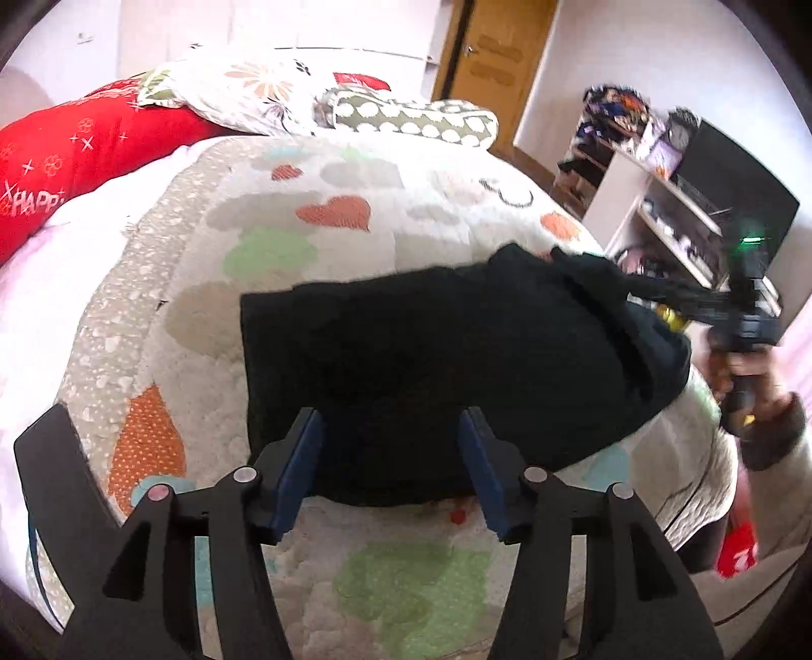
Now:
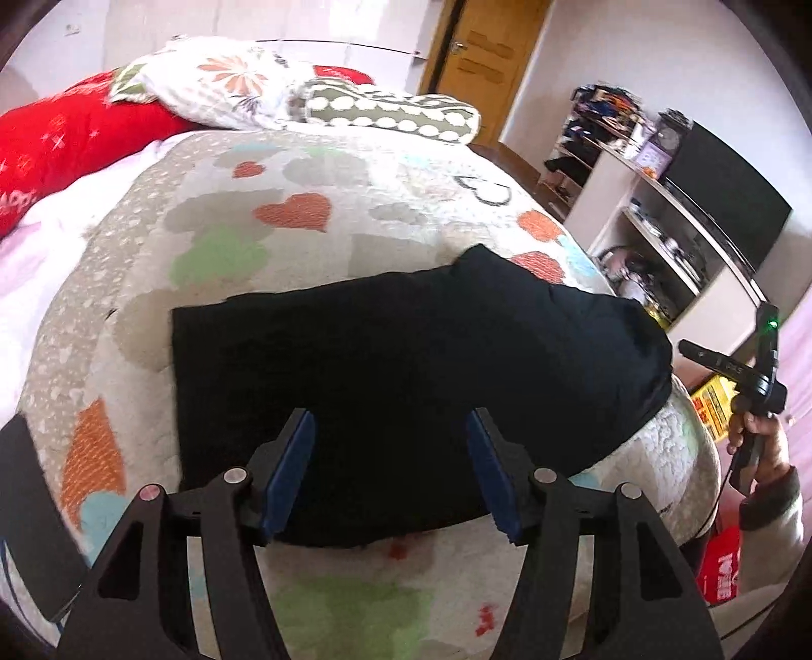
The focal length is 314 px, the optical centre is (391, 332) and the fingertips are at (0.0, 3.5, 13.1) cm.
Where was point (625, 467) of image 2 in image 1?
[649, 444]
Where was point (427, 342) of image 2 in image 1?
[474, 328]
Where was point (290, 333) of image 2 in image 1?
[357, 317]
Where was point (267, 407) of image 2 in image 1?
[324, 391]
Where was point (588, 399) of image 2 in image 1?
[613, 382]
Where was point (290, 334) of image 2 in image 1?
[357, 319]
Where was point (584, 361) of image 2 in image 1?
[608, 349]
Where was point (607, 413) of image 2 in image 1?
[630, 395]
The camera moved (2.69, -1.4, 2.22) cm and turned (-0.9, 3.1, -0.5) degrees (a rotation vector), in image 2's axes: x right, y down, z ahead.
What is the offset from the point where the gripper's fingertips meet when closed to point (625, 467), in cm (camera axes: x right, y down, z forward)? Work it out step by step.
Same point in image 1: (649, 444)
Lens distortion: too large to triangulate
Estimated depth ≈ 20.3 cm
Right of the camera ≈ 21.1 cm
Down from the camera ≈ 12.2 cm
From the fingertips = (right, down, depth) - fingertips = (21.1, 12.2, 20.3) - (0.0, 3.5, 13.1) = (21.1, 8.7, 7.2) cm
Would closing now pinch that exact spot? no
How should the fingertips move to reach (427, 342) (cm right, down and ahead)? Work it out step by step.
Same point in image 1: (474, 328)
Lens distortion: too large to triangulate
Estimated depth ≈ 22.1 cm
Right of the camera = (x - centre x) · depth / focal length = (427 - 391) · 22.1 / 314 = 2.5 cm
Down from the camera = (y - centre y) · depth / focal length = (342 - 332) · 22.1 / 314 = 0.7 cm
From the fingertips = (right, down, depth) - fingertips = (2.5, 0.7, 22.1) - (0.0, 3.5, 13.1) = (2.5, -2.8, 9.0) cm
Would closing now pinch that exact spot? no
